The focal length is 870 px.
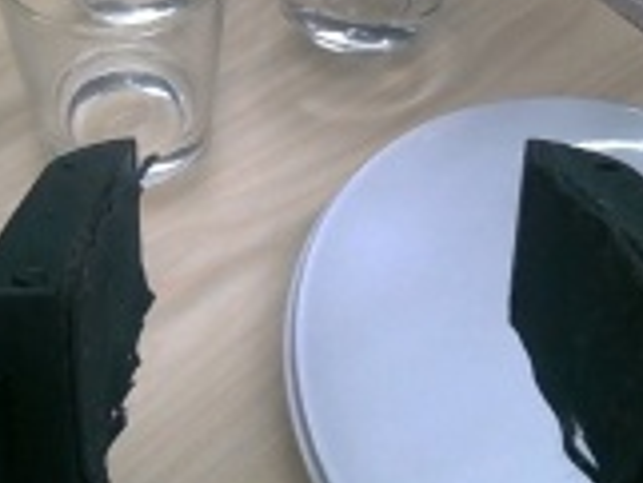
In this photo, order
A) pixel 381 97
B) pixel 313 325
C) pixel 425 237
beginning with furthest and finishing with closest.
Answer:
pixel 381 97 > pixel 425 237 > pixel 313 325

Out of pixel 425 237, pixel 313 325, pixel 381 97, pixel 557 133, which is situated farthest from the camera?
pixel 381 97

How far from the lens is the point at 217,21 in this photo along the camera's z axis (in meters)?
0.266

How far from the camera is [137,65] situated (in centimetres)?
25.1

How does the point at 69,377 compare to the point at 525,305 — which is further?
the point at 525,305

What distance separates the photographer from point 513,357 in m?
0.282

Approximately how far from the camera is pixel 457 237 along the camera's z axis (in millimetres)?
301

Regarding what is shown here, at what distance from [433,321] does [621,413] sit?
0.199 metres

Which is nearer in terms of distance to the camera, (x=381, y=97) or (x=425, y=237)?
(x=425, y=237)

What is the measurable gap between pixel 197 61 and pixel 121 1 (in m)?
0.061

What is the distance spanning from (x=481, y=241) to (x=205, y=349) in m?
0.101

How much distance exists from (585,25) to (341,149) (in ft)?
0.436

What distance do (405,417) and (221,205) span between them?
9.9 cm

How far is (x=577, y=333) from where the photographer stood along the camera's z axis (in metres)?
0.093

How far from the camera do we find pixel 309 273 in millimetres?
270

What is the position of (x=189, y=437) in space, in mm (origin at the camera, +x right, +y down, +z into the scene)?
(-40, 58, 262)

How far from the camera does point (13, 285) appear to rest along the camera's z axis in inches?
2.89

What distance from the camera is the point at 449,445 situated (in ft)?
0.861

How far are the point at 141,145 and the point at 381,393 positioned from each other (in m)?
0.111

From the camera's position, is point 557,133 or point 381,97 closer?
point 557,133

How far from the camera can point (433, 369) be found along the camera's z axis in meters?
0.275

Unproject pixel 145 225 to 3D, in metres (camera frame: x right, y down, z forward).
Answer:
(-0.062, -0.006, 0.300)

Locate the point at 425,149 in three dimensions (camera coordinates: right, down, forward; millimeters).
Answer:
(36, -33, 305)
